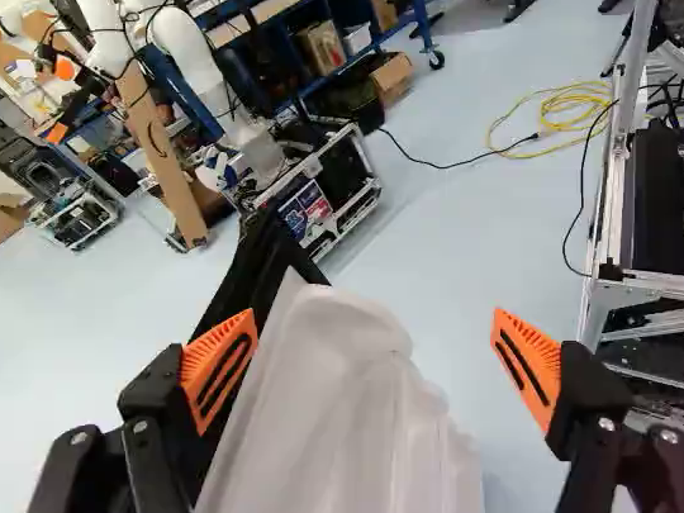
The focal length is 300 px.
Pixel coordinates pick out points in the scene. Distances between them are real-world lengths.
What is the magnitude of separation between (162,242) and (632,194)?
2646 millimetres

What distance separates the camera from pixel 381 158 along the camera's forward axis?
6.090 feet

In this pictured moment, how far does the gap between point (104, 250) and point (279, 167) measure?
2.29m

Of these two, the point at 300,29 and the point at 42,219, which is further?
the point at 42,219

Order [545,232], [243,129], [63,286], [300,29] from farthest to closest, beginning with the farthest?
[63,286] → [300,29] → [243,129] → [545,232]

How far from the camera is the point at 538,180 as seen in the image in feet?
3.99

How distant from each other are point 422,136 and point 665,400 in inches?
64.69

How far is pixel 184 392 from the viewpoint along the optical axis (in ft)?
0.40

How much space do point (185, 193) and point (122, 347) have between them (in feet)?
2.95

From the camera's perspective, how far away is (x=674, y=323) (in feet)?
1.19

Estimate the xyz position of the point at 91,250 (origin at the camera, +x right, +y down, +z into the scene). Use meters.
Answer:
(-2.215, -0.058, 2.888)

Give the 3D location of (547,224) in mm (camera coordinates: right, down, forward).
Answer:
(774, -119, 1061)

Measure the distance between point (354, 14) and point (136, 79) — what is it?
1513mm

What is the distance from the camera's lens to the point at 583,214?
3.355 feet

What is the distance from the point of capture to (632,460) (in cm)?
9.2

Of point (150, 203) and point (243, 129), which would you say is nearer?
point (243, 129)

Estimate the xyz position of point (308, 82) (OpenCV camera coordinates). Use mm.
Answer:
(-221, -1173, 2047)

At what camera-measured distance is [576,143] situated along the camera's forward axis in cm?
124.7

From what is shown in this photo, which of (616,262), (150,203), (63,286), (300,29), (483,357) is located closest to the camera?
(616,262)

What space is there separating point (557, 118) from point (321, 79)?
1.46 metres

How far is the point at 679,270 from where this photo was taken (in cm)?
33.4

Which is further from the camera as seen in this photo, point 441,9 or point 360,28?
point 441,9

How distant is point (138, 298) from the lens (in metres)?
1.97
